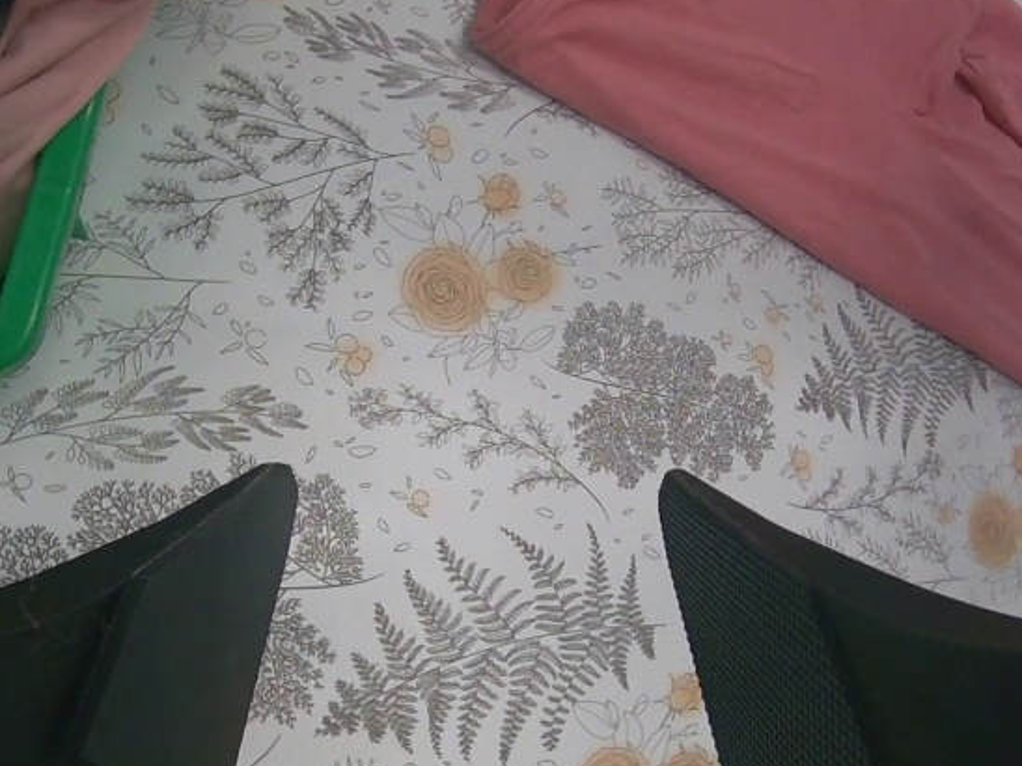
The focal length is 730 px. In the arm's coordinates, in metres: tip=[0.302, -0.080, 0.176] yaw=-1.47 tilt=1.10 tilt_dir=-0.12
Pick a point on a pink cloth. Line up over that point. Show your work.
Pink cloth: pixel (858, 90)
Going straight down, the gripper lands at: (323, 503)
Offset right in the picture: about 0.300 m
Offset up in the picture: about 0.246 m
Picture right, in the arm's axes = (cos(yaw), sin(yaw)) = (cos(-1.47), sin(-1.47)) = (0.101, -0.995)
Picture up, in the arm's axes = (-sin(yaw), cos(yaw)) = (0.995, 0.101)
Move = offset right * picture right + offset up * picture up = 0.300 * (0.101, -0.995) + 0.246 * (0.995, 0.101) = (0.275, -0.274) m
New position = tip + move = (0.302, -0.080) + (0.275, -0.274) = (0.577, -0.354) m
Length of the move = sqrt(0.275^2 + (-0.274)^2) = 0.388 m
Lined up before the move (within 0.02 m)? 0.388 >= 0.02, so no
